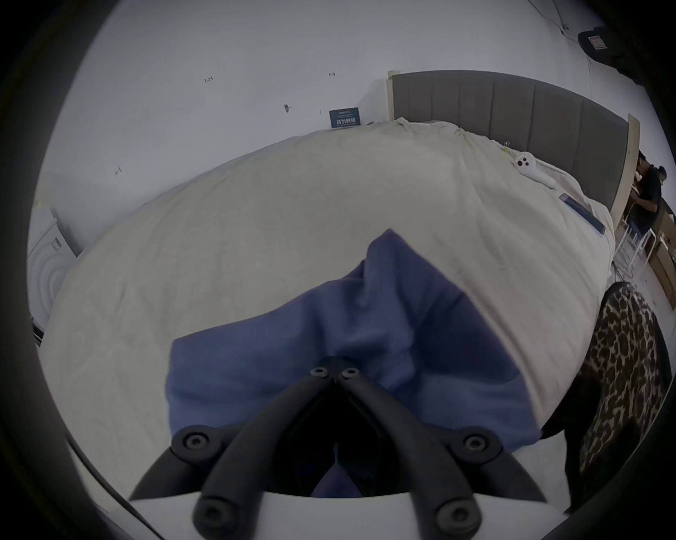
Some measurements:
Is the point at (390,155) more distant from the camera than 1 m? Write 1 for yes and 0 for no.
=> 0
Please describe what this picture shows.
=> A black gripper holds a blue cloth over a bed with a pale sheet and a grey padded headboard, as seen through a wide-angle lens.
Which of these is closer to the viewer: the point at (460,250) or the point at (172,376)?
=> The point at (172,376)
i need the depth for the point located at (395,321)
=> 0.129 m
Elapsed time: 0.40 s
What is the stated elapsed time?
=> The stated elapsed time is 0.40 s.
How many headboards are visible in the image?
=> One headboard
